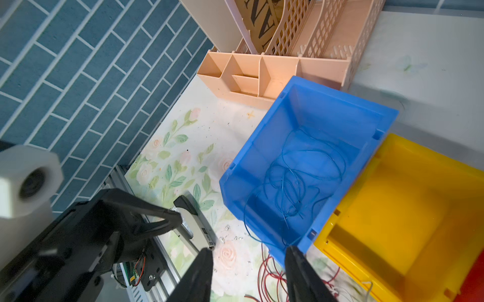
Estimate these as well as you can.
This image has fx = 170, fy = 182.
The width across the blue bin near 306,152 works out to 14.8 centimetres.
The physical length of the blue bin near 306,152 comes to roughly 24.0 centimetres.
In this photo, of the blue bin near 306,152 and the yellow bin near 402,234, the one closer to the camera is the yellow bin.
